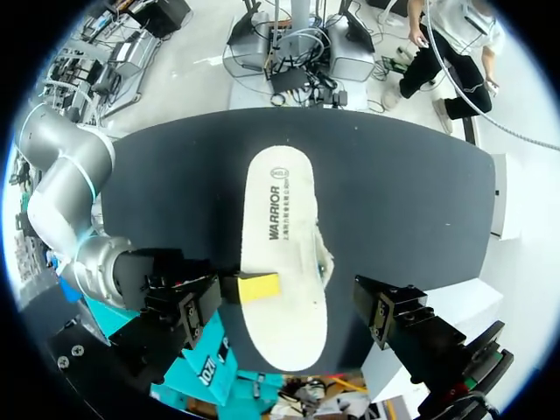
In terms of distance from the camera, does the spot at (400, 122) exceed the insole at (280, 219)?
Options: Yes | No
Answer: Yes
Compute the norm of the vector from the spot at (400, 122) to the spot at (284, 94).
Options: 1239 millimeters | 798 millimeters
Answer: 798 millimeters
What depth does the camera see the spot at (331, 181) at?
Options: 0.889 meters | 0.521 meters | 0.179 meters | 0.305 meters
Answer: 0.305 meters
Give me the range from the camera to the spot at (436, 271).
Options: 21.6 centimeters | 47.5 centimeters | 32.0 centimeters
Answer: 32.0 centimeters
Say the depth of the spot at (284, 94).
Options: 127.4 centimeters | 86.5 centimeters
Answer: 86.5 centimeters
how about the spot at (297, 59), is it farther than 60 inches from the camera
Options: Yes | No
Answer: No
